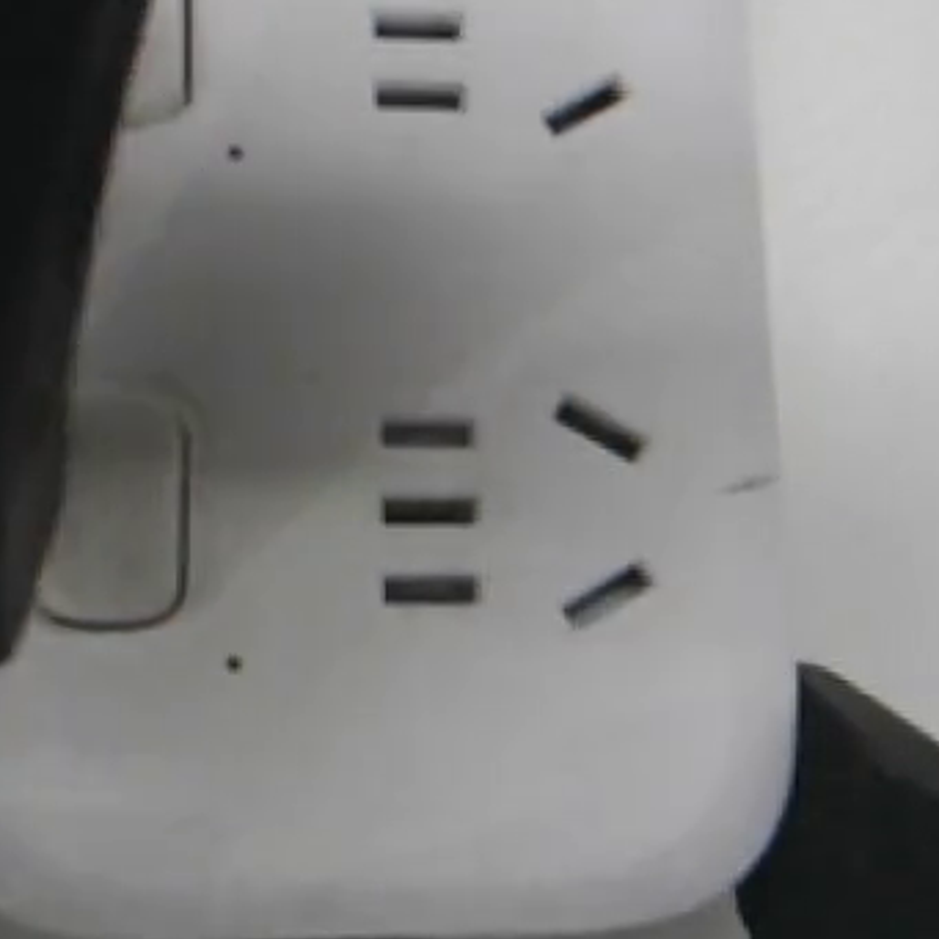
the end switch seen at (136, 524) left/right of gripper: left
